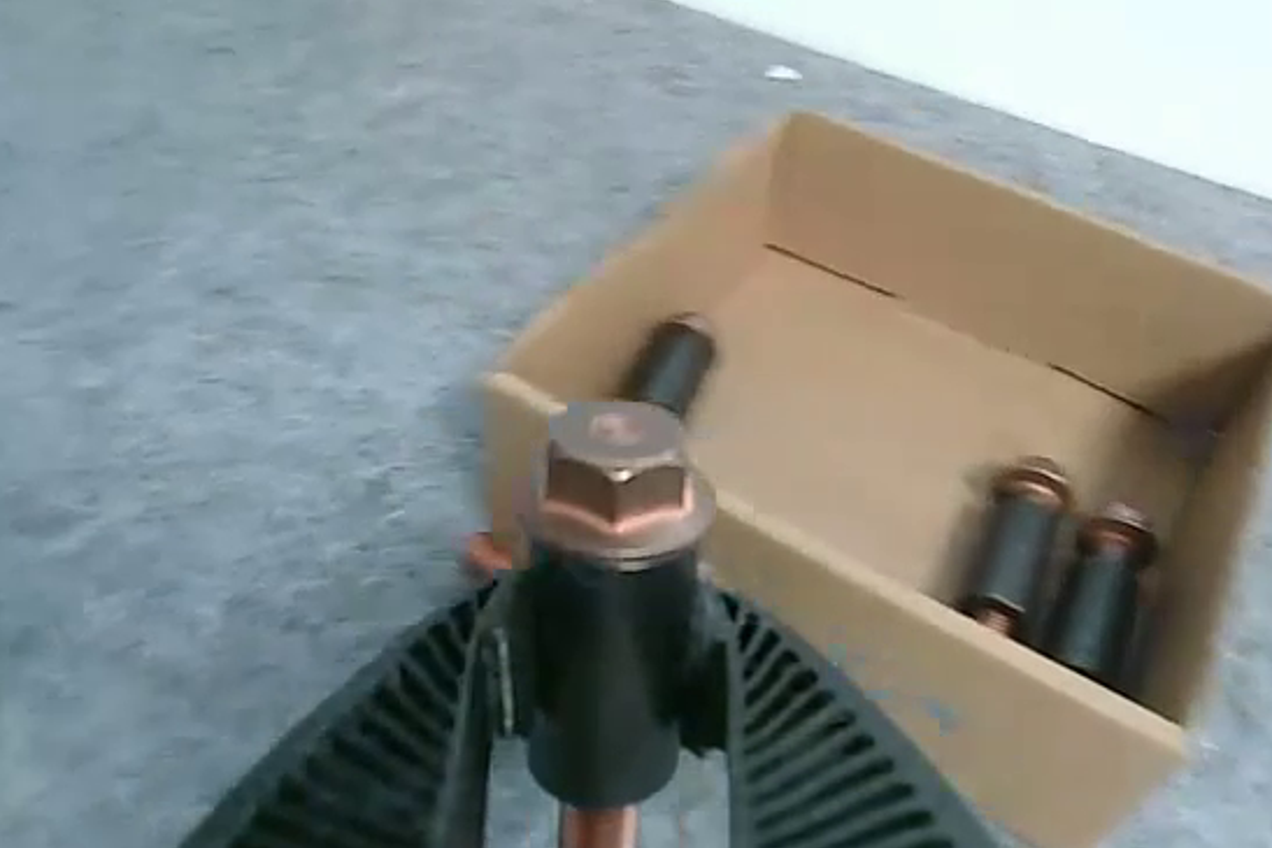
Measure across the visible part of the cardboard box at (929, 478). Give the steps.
Real size ≈ 15.6 cm
Edge pixels: (535, 321), (1226, 597)
Size in pixels = √((1226 - 535)² + (597 - 321)²) = 744 px
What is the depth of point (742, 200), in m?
0.31
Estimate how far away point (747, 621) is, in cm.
11.5
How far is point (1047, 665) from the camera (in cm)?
18.9
